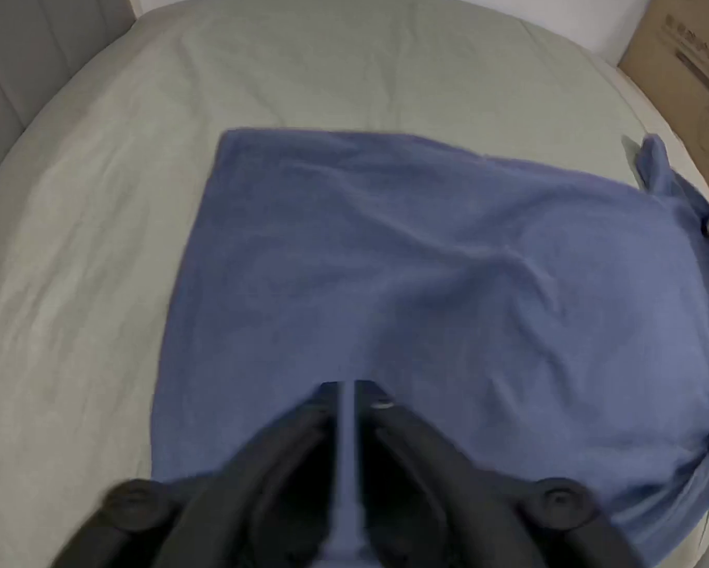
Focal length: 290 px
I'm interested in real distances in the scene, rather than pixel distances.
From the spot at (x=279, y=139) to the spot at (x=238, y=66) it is 152 millimeters.
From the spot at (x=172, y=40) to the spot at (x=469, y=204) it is 496 millimeters.
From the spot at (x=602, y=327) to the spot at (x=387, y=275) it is 166 millimeters.
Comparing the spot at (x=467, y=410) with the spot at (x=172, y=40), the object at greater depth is the spot at (x=172, y=40).
